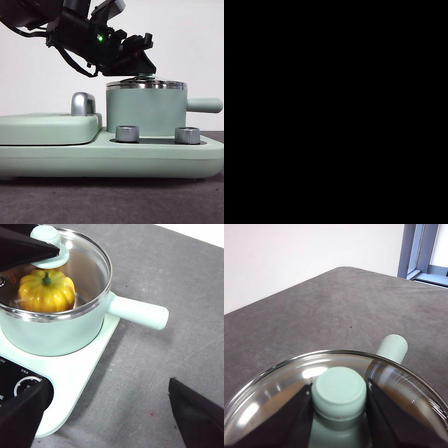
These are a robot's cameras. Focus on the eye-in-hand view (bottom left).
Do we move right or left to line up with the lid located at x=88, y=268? Left
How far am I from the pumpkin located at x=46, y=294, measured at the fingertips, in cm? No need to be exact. 20cm
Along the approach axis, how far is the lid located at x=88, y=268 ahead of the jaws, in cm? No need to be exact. 21cm
